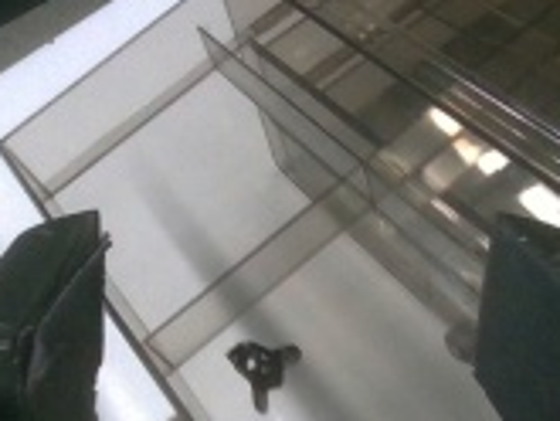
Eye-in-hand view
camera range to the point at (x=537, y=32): 0.184 m
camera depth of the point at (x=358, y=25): 0.173 m
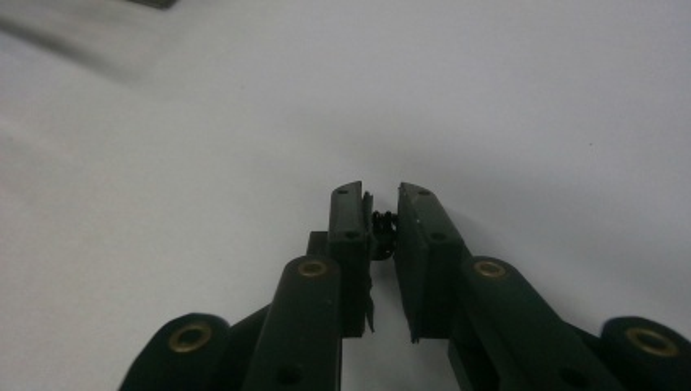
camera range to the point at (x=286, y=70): 0.169 m
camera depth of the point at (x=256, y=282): 0.123 m
